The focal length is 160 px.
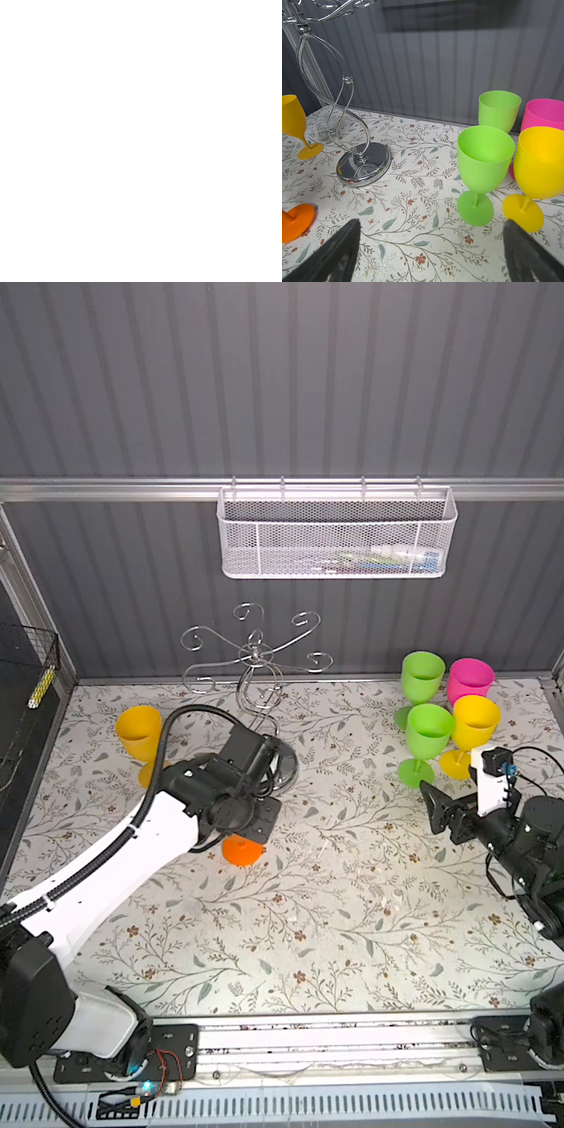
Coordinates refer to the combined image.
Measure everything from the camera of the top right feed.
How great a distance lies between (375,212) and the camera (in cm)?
35.5

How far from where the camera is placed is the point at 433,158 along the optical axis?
45.3 cm

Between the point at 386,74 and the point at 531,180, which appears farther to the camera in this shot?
the point at 386,74

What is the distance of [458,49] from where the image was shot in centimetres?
45.6

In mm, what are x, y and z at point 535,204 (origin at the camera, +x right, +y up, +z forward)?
(234, -123, 318)

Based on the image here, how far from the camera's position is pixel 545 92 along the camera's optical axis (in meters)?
0.421

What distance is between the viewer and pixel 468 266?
26.1cm

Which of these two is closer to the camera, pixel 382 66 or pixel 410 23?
pixel 410 23

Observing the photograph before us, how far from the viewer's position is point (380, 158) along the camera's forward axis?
0.447 meters

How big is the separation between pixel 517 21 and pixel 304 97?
87.0 cm

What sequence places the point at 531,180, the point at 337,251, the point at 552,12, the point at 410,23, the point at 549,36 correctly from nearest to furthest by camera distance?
the point at 337,251 < the point at 531,180 < the point at 552,12 < the point at 549,36 < the point at 410,23

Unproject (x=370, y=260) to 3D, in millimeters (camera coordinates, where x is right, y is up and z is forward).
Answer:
(-91, -196, 288)

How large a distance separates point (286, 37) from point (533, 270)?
3.112 ft

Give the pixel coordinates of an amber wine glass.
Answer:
(285, 119)

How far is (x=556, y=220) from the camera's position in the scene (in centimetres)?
29.1

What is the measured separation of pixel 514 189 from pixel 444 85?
366mm

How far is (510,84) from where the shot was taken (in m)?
0.450

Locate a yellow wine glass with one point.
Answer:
(550,161)

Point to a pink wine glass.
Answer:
(549, 115)

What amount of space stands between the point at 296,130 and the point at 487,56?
57.8 centimetres
